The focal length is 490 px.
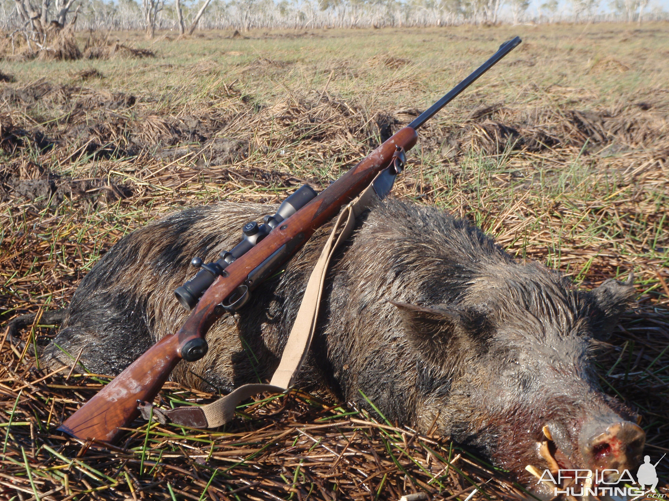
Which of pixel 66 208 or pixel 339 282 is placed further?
pixel 66 208

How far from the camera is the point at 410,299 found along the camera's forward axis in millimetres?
2456

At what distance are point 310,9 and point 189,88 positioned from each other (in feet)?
216

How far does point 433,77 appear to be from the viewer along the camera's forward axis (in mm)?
10719

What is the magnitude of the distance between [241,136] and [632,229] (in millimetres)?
4595

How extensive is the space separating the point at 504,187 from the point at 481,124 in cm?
164

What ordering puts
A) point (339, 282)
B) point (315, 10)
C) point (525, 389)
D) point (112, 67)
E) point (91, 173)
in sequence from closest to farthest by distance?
point (525, 389), point (339, 282), point (91, 173), point (112, 67), point (315, 10)

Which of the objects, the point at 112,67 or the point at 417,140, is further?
the point at 112,67

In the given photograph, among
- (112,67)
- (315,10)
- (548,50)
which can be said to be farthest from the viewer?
(315,10)

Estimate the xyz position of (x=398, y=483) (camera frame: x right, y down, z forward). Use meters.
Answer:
(0.28, 1.03, 2.17)

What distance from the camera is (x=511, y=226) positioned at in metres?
4.27

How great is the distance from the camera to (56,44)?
16157mm

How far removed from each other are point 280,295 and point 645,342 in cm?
232

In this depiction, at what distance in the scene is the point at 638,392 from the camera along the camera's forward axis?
9.15ft

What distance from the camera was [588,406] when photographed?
185cm

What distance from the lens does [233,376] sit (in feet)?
9.28

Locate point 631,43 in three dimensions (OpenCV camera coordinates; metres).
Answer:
(13.25, -9.24, 21.85)

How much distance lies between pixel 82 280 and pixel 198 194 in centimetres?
159

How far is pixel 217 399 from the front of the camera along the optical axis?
2.56 meters

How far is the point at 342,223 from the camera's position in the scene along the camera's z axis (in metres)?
2.80

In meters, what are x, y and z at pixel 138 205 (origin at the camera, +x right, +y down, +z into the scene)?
(-1.94, -0.45, 4.84)

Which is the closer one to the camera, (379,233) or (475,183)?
(379,233)

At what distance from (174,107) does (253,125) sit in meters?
2.14
